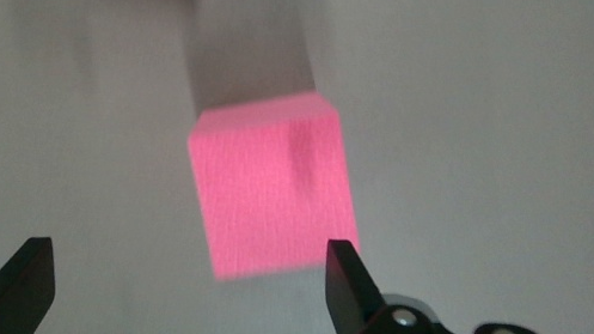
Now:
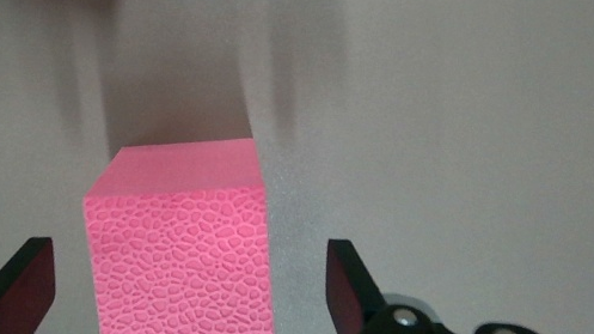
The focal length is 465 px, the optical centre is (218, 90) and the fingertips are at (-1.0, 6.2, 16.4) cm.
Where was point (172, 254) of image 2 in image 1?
[265, 181]
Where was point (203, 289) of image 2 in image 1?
[294, 208]
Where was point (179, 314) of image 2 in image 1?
[276, 230]
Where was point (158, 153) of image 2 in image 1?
[237, 111]
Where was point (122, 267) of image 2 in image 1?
[224, 196]
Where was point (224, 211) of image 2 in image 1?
[305, 141]
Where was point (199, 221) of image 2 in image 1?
[285, 152]
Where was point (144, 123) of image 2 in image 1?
[222, 89]
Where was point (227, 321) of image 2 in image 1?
[317, 236]
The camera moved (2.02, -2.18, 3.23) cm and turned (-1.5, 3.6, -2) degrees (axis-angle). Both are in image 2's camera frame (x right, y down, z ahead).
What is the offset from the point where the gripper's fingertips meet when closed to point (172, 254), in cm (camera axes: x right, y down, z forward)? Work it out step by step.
Same point in image 1: (265, 181)
Lens distortion: small
Without the rotation = (265, 181) rotated by (1.5, -3.6, 2) degrees = (233, 169)
Shift in y = 169 - 254 = -85 px
Pixels from centre = 169 - 90 = 79 px
Depth = (focal length · move down - pixels from centre · move ahead) / shift = (465 · (-2.18) - 79 · 3.23) / (-85) = (-1013.7 - 255.17) / (-85) = -1268.87 / (-85) = 14.9 cm
Right of the camera = (x - centre x) · depth / focal length = (172 - 218) · 14.9 / 465 = -1.5 cm
Down from the camera = (y - centre y) · depth / focal length = (254 - 90) · 14.9 / 465 = 5.3 cm
Offset = (right, down, depth) - fingertips = (-1.5, 5.3, 14.9) - (-1.0, 6.2, 16.4) = (-0.5, -0.9, -1.5) cm
If I closed now, would that point be between the fingertips? maybe
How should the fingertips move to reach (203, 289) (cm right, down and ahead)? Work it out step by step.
Same point in image 1: (294, 208)
Lens distortion: small
Without the rotation = (294, 208) rotated by (1.5, -3.6, 2) degrees = (260, 196)
Shift in y = 196 - 289 = -93 px
Pixels from centre = 196 - 90 = 106 px
Depth = (focal length · move down - pixels from centre · move ahead) / shift = (465 · (-2.18) - 106 · 3.23) / (-93) = (-1013.7 - 342.38) / (-93) = -1356.08 / (-93) = 14.6 cm
Right of the camera = (x - centre x) · depth / focal length = (203 - 218) · 14.6 / 465 = -0.5 cm
Down from the camera = (y - centre y) · depth / focal length = (289 - 90) · 14.6 / 465 = 6.2 cm
Offset = (right, down, depth) - fingertips = (-0.5, 6.2, 14.6) - (-1.0, 6.2, 16.4) = (0.5, 0.0, -1.8) cm
If I closed now, would that point be between the fingertips? yes
